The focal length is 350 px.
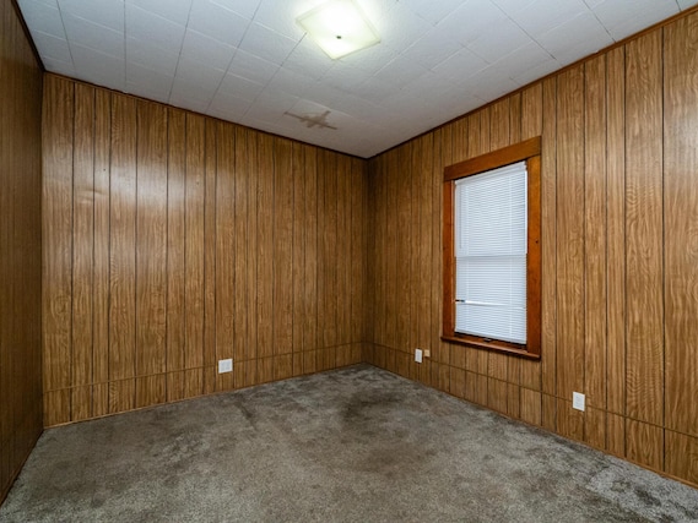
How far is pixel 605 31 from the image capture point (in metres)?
2.14

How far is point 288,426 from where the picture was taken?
2715mm

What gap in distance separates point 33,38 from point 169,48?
0.86m

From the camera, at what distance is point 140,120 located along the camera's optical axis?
3122 mm

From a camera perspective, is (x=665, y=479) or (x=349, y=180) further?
(x=349, y=180)

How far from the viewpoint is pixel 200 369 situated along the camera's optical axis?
133 inches

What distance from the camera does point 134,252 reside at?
121 inches

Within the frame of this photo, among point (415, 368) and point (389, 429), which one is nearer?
point (389, 429)

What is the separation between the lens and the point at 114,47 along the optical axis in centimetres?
243

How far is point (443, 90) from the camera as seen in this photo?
9.47 feet

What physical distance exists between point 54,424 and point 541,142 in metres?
4.37

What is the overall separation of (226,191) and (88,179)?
3.63 feet

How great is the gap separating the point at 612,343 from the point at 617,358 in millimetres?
97

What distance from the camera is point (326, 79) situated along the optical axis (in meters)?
2.77

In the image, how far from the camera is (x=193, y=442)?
2.47m

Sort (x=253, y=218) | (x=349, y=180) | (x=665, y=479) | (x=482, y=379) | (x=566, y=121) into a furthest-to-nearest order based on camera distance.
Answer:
1. (x=349, y=180)
2. (x=253, y=218)
3. (x=482, y=379)
4. (x=566, y=121)
5. (x=665, y=479)

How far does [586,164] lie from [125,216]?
12.1 ft

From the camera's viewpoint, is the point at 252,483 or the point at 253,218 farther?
the point at 253,218

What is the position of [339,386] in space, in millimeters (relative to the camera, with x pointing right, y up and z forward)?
(-101, -1321, 3654)

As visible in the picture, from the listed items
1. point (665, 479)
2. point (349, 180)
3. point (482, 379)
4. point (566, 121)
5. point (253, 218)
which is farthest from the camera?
point (349, 180)

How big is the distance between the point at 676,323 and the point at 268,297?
338 cm

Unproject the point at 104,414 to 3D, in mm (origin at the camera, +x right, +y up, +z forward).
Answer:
(-1997, -1257, 2904)

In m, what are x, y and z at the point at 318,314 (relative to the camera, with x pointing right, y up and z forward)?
(-0.37, -0.64, 4.20)
